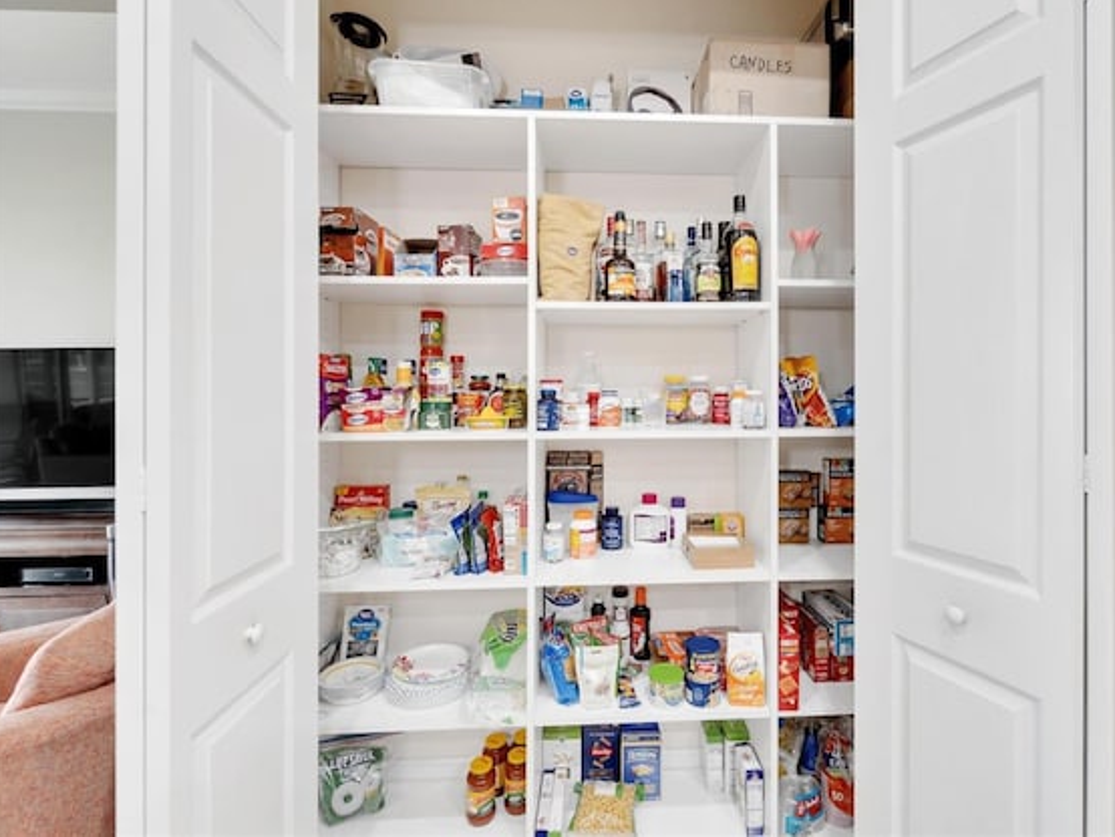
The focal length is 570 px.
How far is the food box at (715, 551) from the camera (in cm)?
154.7
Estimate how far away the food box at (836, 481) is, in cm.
172.7
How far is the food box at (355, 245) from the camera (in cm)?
149.5
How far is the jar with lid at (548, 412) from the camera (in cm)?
151.5
